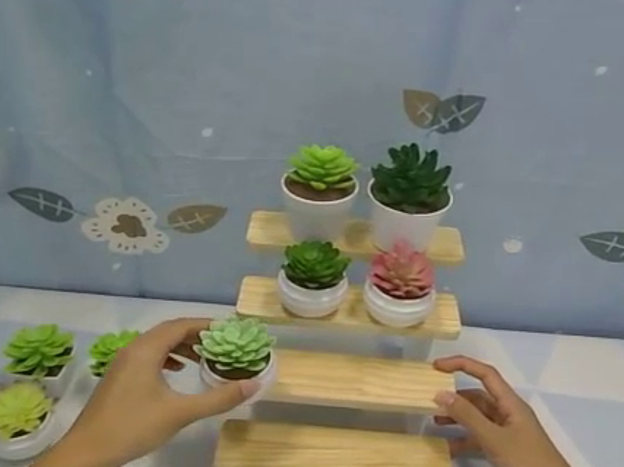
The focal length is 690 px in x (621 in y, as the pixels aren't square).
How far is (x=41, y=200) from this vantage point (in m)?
0.730

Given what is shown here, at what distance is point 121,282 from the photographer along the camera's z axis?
2.682 feet

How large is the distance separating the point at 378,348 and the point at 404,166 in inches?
11.45

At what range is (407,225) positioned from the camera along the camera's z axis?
0.611 m

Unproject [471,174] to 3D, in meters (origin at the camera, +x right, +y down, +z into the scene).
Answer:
(0.167, -0.069, 0.715)

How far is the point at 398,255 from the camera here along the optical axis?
588 mm

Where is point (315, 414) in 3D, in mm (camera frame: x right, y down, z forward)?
(4, 201, 699)

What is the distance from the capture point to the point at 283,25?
597 millimetres

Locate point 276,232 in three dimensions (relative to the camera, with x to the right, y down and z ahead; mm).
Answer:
(-33, -1, 640)

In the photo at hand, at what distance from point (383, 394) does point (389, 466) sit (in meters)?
0.065

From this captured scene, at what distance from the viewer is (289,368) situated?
0.631m

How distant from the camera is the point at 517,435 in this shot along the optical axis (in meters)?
0.567

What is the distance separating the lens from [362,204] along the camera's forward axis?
63.5 centimetres

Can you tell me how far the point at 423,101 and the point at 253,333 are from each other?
0.290 meters

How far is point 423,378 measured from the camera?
0.613 metres
